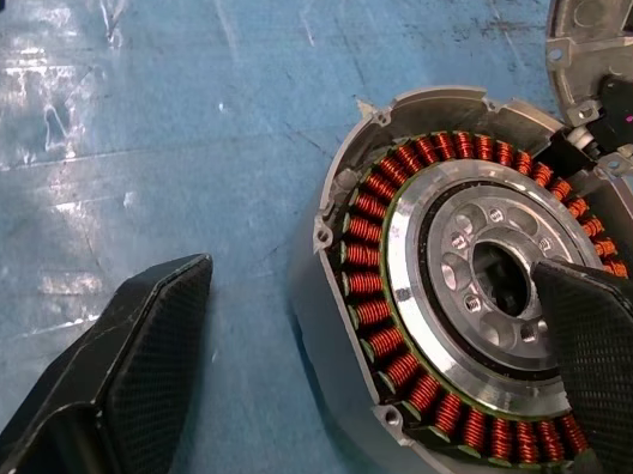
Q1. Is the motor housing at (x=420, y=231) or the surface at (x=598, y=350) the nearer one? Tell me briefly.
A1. The nearer one is the surface at (x=598, y=350).

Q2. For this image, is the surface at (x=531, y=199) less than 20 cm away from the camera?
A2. yes

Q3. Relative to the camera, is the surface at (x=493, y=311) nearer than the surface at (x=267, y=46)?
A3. yes

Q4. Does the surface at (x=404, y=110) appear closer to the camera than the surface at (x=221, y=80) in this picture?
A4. yes

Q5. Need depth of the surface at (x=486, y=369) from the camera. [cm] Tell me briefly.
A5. About 9.4 cm.

